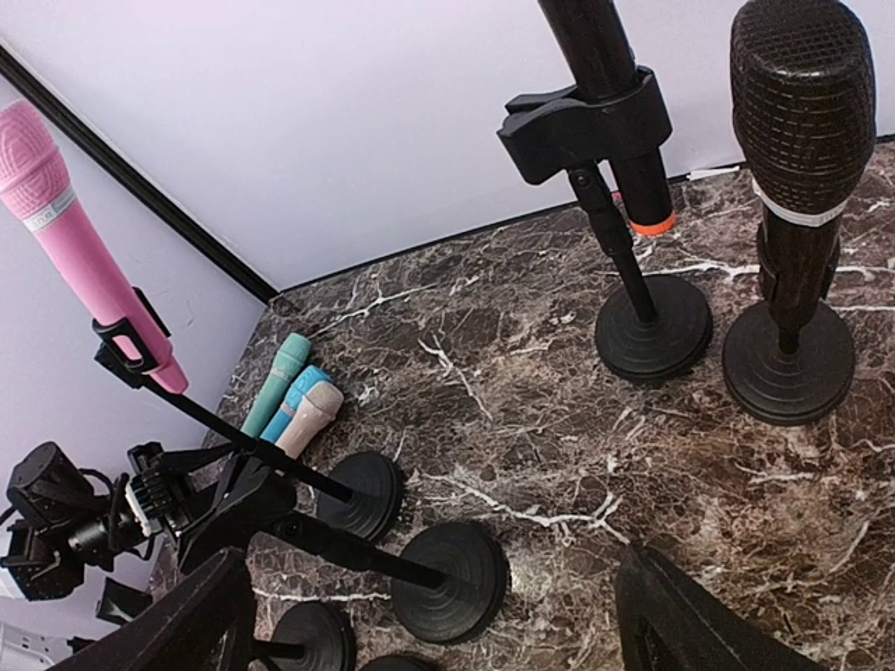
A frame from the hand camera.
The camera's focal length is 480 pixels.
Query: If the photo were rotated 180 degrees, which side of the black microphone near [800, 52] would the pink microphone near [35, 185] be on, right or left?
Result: right
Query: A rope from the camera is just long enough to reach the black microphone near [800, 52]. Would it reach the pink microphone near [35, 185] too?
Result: no
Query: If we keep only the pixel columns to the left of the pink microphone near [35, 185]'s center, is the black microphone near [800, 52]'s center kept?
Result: no
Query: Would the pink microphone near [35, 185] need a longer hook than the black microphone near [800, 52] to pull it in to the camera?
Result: yes
